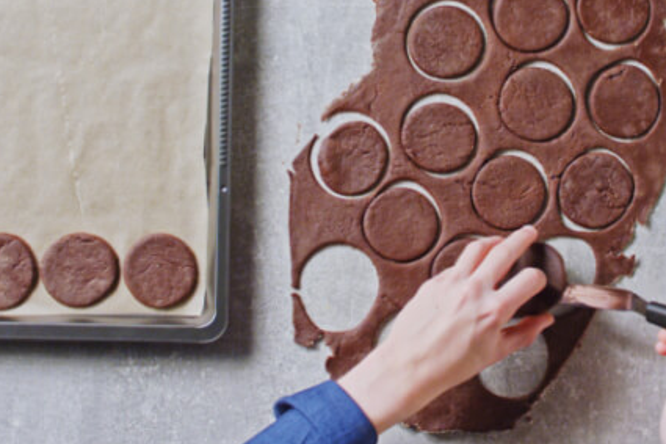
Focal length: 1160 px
will need to grip the chocolate cookie round @ (80, 270), how wide is it
[cm]
Answer:
6.0
